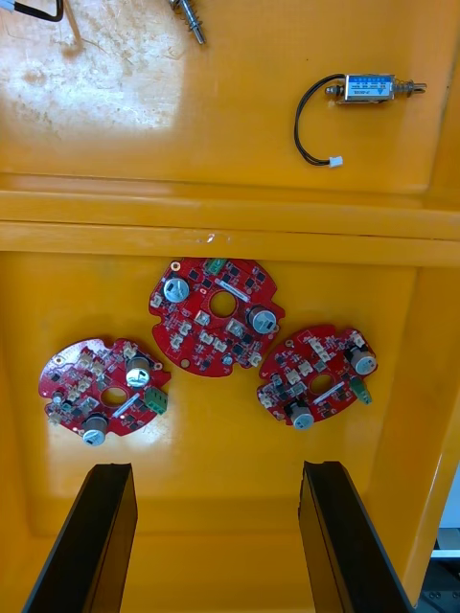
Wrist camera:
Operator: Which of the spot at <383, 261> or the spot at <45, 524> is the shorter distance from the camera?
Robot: Closer: the spot at <383, 261>
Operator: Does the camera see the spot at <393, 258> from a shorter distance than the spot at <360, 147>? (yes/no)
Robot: yes
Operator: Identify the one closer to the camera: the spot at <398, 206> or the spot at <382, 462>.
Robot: The spot at <398, 206> is closest.
